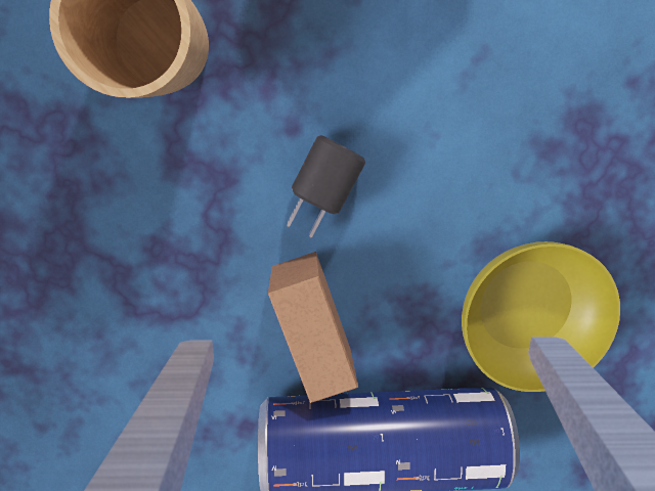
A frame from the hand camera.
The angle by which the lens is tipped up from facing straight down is 15 deg.
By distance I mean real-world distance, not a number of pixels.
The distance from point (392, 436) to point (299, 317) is 80mm.
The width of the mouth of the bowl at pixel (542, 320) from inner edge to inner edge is 81mm.
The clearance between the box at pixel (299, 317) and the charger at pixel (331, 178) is 12mm.
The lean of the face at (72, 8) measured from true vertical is 0 deg.
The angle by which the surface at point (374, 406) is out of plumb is 13 deg.
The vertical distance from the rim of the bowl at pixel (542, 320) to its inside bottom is 22mm.
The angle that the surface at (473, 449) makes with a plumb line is 68 deg.
